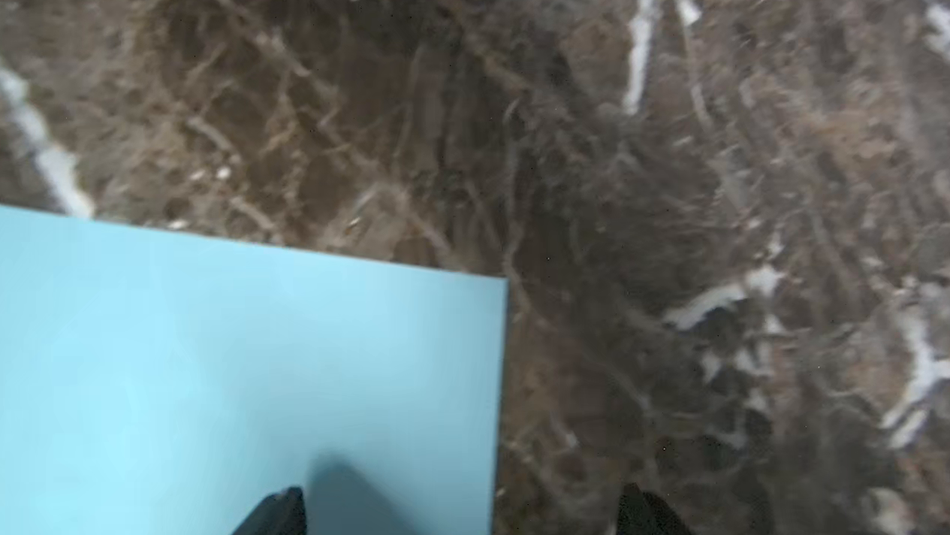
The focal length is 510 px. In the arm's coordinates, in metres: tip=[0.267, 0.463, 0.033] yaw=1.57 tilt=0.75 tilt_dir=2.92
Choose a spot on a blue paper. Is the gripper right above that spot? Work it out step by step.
Blue paper: at (119, 379)
Going straight down, the gripper lands at: (442, 493)
Gap right in the image ≈ -0.067 m
Gap up in the image ≈ 0.022 m
Image right, in the arm's axes = (cos(yaw), sin(yaw)) = (cos(1.57), sin(1.57)) = (0.001, 1.000)
Image up, in the arm's axes = (-sin(yaw), cos(yaw)) = (-1.000, 0.001)
Move = gap right × image right + gap up × image up = -0.067 × (0.001, 1.000) + 0.022 × (-1.000, 0.001) = (-0.022, -0.067) m
New position = tip + move = (0.267, 0.463) + (-0.022, -0.067) = (0.245, 0.396) m
Distance to move = √((-0.022)² + (-0.067)²) = 0.071 m
Lined up (within 0.02 m)? 0.071 ≥ 0.02, so no
